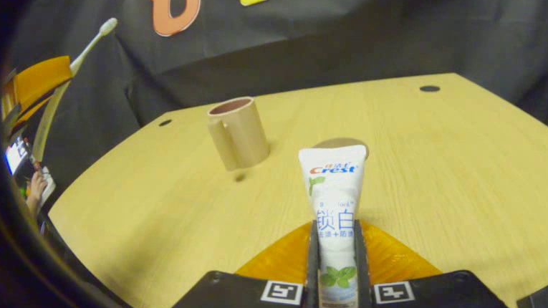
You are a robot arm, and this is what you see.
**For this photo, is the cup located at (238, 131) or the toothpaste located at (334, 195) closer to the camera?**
the toothpaste

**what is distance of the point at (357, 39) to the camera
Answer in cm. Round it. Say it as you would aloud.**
fifty-four centimetres

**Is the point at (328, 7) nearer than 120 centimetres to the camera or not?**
yes

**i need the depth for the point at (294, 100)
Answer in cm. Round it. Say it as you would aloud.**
fifty-eight centimetres

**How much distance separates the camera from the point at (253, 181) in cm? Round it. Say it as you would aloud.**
thirty-one centimetres

